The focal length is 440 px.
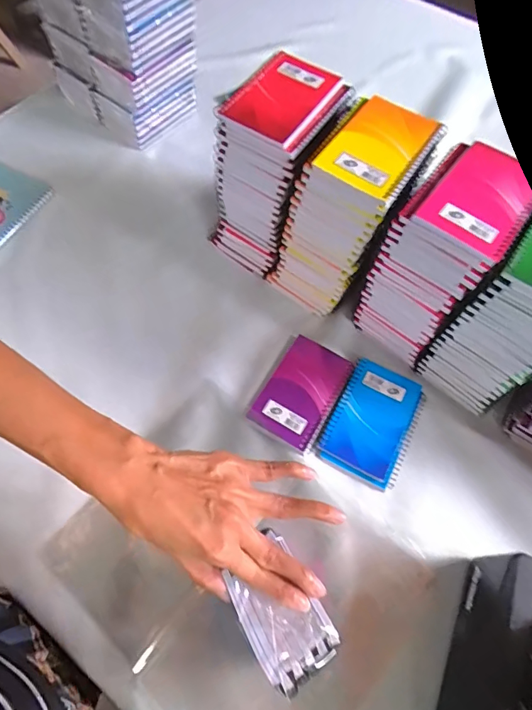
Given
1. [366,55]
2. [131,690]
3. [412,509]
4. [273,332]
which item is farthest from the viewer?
[366,55]

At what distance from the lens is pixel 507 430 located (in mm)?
533

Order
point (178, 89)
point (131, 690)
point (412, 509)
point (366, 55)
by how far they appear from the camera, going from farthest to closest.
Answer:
point (366, 55), point (178, 89), point (412, 509), point (131, 690)

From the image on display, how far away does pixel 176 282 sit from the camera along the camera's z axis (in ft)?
2.056

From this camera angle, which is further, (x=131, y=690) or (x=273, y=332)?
(x=273, y=332)

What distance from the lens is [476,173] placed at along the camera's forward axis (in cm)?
42.4

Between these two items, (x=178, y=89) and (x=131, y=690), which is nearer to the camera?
(x=131, y=690)

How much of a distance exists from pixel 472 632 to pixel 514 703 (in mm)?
64

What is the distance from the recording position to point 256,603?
32.1 cm

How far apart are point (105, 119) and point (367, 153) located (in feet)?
1.637

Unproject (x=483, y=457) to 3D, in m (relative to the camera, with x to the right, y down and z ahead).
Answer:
(0.258, 0.121, 0.526)

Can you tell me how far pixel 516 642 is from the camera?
0.376m

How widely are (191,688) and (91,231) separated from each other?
58.0 centimetres

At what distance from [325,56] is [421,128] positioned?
59.8 cm

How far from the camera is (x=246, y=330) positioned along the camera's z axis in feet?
1.917

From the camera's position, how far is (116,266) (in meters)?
0.633

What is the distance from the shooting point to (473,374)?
49.9 centimetres

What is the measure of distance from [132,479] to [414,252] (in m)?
0.325

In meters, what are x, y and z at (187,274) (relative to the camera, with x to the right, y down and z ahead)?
(-0.112, -0.114, 0.630)

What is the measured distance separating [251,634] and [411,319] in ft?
1.139

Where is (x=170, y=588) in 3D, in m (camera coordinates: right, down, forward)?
(-0.096, 0.237, 0.448)

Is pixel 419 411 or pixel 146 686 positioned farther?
pixel 419 411

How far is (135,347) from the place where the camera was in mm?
577
